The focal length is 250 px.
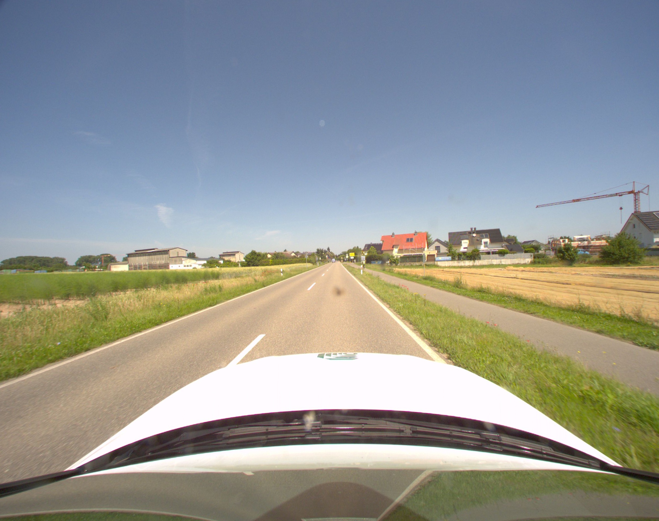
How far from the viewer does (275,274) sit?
27837 millimetres

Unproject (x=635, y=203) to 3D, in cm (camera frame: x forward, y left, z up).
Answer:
(7670, -9383, 1719)

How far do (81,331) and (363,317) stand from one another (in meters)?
6.83

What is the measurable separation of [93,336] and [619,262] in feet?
252

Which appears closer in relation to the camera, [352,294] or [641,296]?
[352,294]

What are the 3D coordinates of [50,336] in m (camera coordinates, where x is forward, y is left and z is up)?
(5.52, 6.34, -1.72)

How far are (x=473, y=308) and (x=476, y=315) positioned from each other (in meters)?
1.34

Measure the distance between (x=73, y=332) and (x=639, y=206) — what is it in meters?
124

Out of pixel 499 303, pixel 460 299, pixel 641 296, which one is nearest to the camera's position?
pixel 499 303

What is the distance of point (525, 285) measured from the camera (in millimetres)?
18695

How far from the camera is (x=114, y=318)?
7074 millimetres

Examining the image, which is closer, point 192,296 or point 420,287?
point 192,296

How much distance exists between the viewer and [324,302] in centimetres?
868

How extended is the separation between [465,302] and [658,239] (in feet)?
283

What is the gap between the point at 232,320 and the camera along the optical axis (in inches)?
258

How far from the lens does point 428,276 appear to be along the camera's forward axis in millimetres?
21109

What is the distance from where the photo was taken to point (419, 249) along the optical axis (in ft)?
260

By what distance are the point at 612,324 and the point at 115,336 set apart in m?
12.0

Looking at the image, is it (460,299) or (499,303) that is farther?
(460,299)

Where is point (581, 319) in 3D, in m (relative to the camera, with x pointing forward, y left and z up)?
(6.93, -6.96, -1.69)

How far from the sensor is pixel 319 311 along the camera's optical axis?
23.8 feet

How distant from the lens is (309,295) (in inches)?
425

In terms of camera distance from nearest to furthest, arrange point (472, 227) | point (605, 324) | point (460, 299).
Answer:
1. point (605, 324)
2. point (460, 299)
3. point (472, 227)
